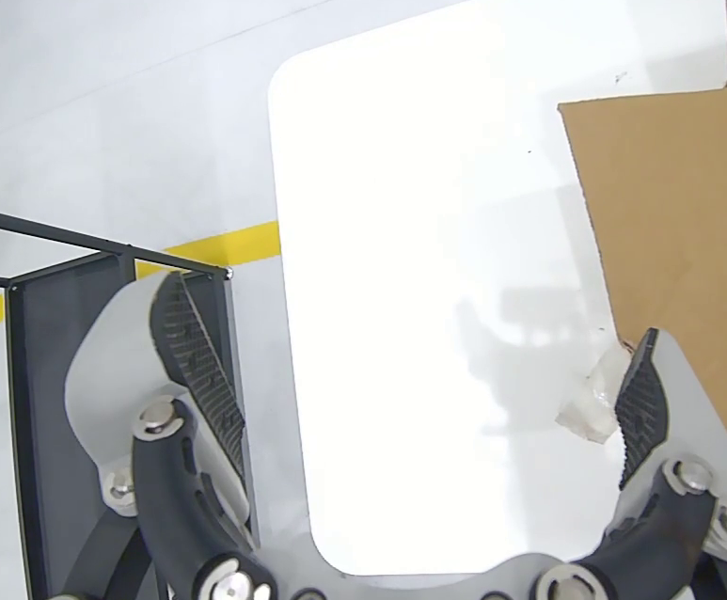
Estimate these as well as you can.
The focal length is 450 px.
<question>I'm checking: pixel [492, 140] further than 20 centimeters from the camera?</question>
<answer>yes</answer>
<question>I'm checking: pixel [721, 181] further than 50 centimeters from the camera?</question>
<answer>no</answer>
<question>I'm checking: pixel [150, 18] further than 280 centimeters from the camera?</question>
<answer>no</answer>
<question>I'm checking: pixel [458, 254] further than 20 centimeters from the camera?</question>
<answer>yes</answer>
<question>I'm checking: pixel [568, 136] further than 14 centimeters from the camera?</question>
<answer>yes</answer>
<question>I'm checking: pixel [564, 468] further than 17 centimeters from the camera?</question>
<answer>yes</answer>
